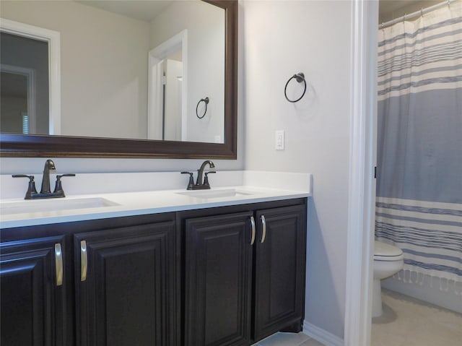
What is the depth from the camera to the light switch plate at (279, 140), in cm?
184.5
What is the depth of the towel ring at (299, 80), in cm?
170.9
